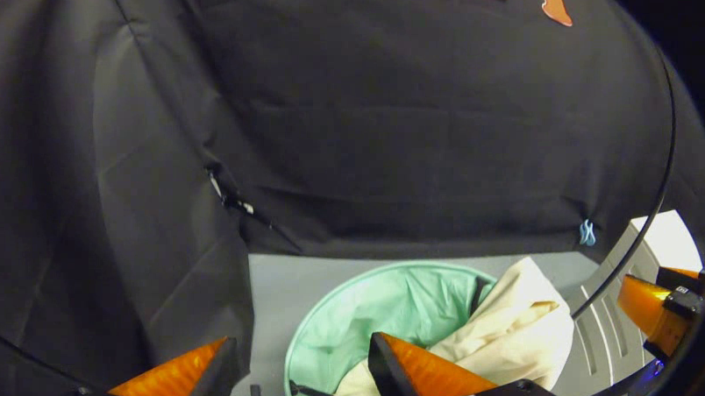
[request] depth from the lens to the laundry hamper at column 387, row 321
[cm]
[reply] 48.9 cm
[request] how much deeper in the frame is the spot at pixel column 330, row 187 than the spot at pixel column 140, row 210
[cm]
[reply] 40.2 cm
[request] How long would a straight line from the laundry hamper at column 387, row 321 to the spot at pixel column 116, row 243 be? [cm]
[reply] 60.4 cm
